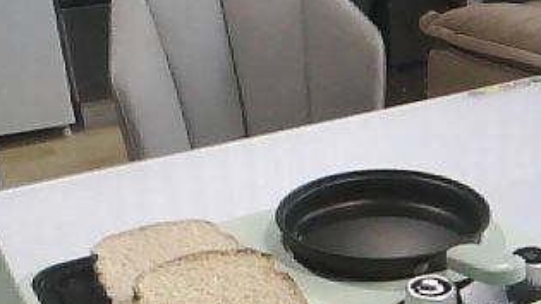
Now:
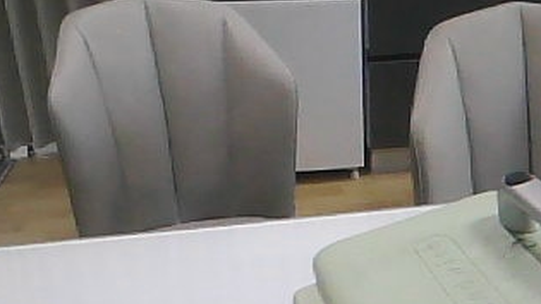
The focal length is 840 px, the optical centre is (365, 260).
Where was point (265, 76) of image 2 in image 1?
out of view
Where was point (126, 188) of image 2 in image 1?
out of view
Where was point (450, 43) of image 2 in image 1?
out of view
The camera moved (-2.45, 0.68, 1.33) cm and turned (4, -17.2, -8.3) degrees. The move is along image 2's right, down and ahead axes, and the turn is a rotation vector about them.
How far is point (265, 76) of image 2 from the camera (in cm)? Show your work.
Match in image 1: out of view, so can't triangulate
Estimated depth: about 169.8 cm
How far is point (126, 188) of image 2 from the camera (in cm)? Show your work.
Match in image 1: out of view, so can't triangulate
Estimated depth: about 169.2 cm
